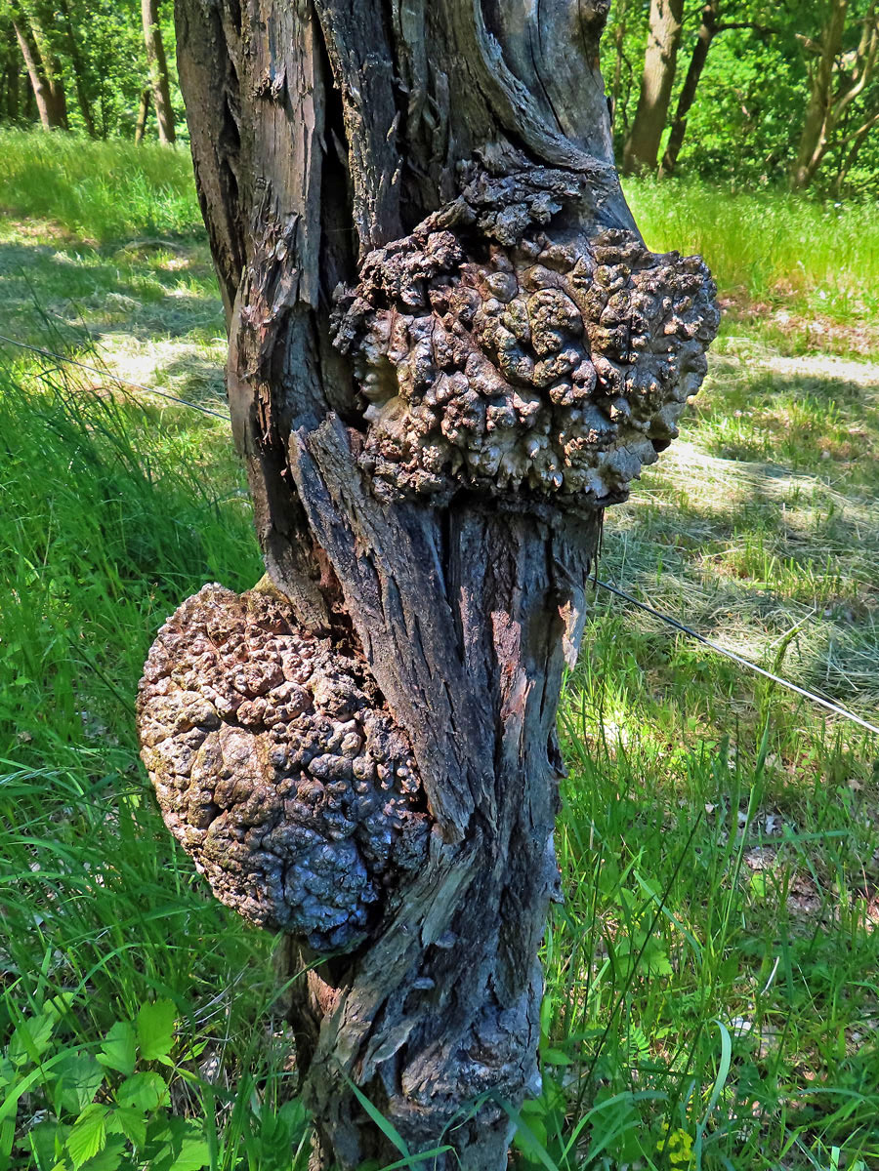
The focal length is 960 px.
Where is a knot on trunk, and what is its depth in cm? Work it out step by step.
Position in the image: (522, 345)
Endpoints: (356, 374), (719, 317)
Span in the image = sqrt((719 - 356)^2 + (374 - 317)^2) = 367 px
True span: about 24.0 cm
Distance from the camera = focal length * true span / span in the image = 960 * 24.0 / 367 = 62.8 cm
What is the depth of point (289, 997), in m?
0.789
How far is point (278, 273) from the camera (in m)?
0.661
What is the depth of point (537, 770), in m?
0.730
